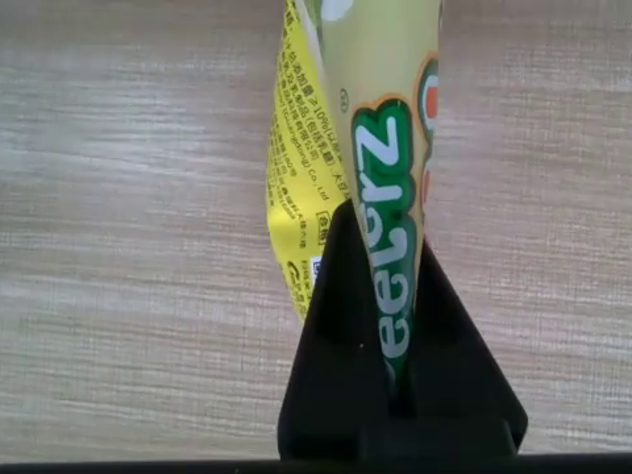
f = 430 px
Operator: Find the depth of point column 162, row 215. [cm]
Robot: Somewhere near 24.0 cm.
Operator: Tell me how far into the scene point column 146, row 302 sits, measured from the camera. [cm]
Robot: Its depth is about 24.1 cm.
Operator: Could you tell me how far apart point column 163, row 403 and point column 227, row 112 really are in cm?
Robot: 16.3 cm or so.
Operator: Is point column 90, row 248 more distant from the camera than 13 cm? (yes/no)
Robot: Yes.
